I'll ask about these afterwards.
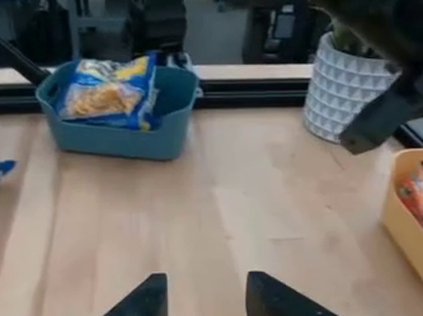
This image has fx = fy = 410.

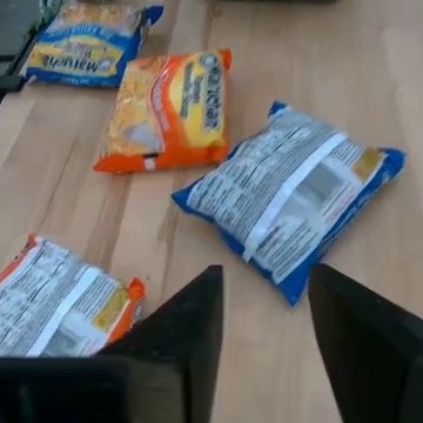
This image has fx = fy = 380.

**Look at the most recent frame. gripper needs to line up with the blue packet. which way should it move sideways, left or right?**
right

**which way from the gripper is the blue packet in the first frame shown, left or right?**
left

